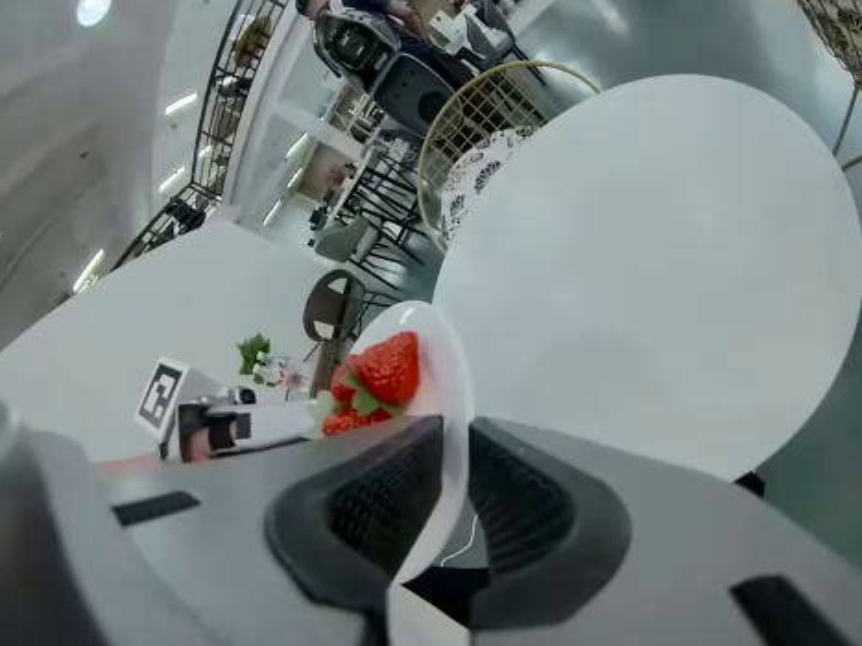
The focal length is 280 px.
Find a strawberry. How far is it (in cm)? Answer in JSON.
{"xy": [384, 368], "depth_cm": 15.0}
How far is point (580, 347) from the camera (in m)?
0.230
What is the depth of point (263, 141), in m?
3.963
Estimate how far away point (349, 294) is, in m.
2.150
